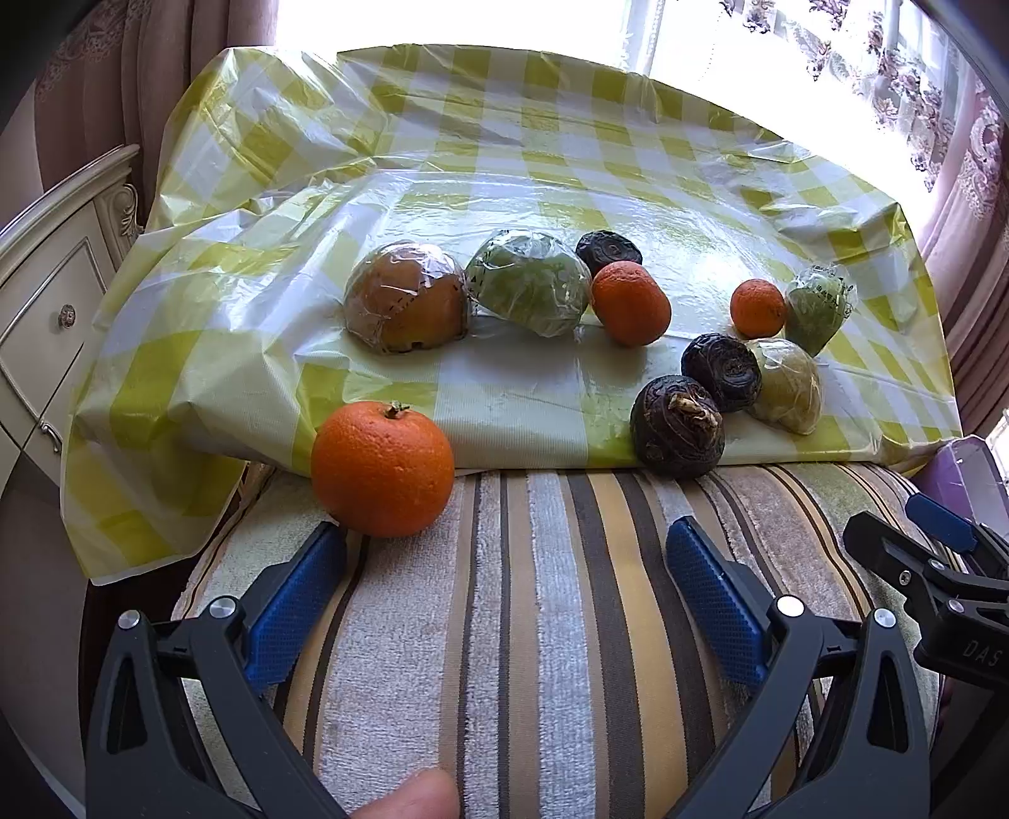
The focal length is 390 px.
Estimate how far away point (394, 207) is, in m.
0.262
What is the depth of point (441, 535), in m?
0.115
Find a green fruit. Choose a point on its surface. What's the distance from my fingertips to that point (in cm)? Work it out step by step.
Where the fingertips would meet: pixel (506, 519), depth: about 13.1 cm
Green fruit: pixel (523, 274), depth: about 14.9 cm
Ahead = object depth - fingertip depth = 14.9 - 13.1 = 1.8 cm
Right of the fingertips: about 0.7 cm
Down from the fingertips: about -9.3 cm
Distance = sqrt(ahead^2 + right^2 + down^2) = sqrt(1.8^2 + 0.7^2 + (-9.3)^2) = 9.5 cm
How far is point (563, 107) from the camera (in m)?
0.460
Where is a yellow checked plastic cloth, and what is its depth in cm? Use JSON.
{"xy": [296, 163], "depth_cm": 30.1}
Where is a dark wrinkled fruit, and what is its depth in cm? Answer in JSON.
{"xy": [678, 436], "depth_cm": 13.0}
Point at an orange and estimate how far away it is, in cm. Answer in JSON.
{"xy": [383, 467], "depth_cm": 9.8}
